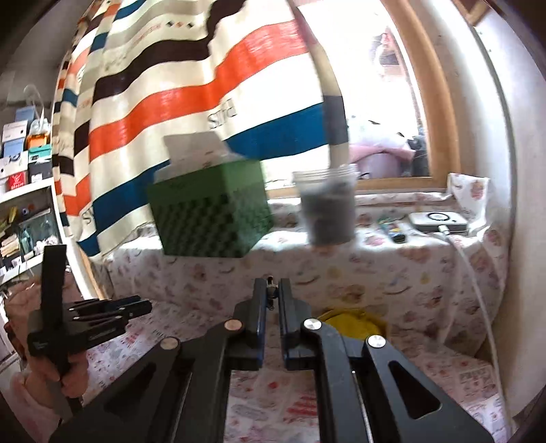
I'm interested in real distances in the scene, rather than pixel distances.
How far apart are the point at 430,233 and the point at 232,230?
0.916 ft

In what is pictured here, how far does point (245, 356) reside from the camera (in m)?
0.063

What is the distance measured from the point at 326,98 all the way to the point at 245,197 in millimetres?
175

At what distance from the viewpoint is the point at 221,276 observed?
345 mm

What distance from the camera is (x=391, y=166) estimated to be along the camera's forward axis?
0.375 meters

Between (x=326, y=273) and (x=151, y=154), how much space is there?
363 millimetres

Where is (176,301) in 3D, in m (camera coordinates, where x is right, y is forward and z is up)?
(-0.219, 0.425, -0.164)

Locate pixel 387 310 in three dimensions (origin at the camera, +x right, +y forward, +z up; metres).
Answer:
(0.171, 0.260, -0.120)

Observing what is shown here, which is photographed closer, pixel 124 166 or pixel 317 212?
pixel 317 212

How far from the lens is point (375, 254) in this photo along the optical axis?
239 millimetres

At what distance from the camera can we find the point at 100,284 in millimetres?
552

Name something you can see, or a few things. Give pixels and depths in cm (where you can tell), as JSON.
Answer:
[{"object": "striped cloth", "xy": [204, 88], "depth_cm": 35.3}, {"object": "cable", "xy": [471, 271]}]

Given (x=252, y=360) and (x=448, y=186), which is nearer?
(x=252, y=360)

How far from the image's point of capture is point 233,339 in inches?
2.73

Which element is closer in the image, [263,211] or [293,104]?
[293,104]

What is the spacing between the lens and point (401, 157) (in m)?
0.370

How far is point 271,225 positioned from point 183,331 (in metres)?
0.265

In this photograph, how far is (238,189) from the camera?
0.282 metres
